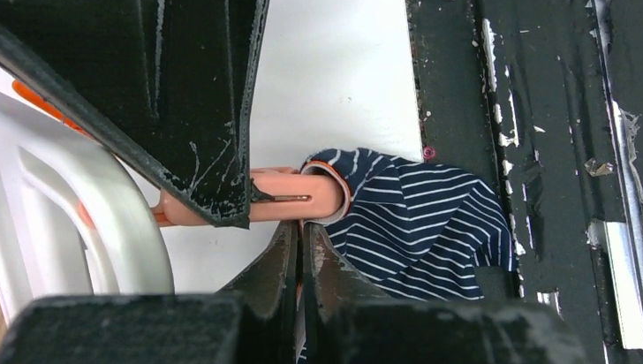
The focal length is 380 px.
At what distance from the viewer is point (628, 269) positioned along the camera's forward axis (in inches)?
8.54

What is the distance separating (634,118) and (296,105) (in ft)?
0.663

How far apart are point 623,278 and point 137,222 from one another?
0.251m

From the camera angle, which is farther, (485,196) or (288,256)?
(485,196)

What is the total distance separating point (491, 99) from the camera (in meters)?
0.242

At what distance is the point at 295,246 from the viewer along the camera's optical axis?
0.367 ft

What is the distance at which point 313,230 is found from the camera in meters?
0.122

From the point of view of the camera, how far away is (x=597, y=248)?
22.2 cm

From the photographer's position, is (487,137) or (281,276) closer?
(281,276)

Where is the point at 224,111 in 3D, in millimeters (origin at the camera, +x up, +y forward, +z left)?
(18, 97, 25)

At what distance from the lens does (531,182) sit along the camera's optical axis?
0.764 ft

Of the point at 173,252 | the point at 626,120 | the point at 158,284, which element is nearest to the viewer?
the point at 158,284

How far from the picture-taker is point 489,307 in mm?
35

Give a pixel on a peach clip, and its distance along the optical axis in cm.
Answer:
(293, 197), 12.4 cm

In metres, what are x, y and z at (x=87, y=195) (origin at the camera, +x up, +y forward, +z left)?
(-0.003, 0.085, 0.054)

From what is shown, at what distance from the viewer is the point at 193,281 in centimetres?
28.3

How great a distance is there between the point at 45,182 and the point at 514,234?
9.22 inches
